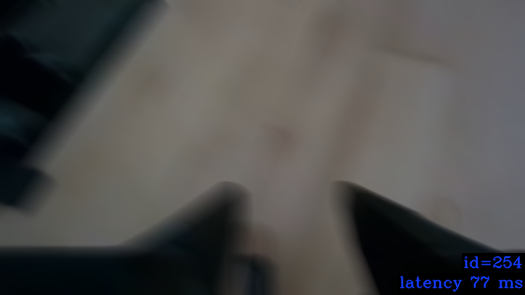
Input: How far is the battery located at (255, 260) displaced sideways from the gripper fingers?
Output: About 0.6in to the left, I think.
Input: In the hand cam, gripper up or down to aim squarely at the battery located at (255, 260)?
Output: Needs to go down.
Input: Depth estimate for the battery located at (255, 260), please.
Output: Somewhere near 5.1in.
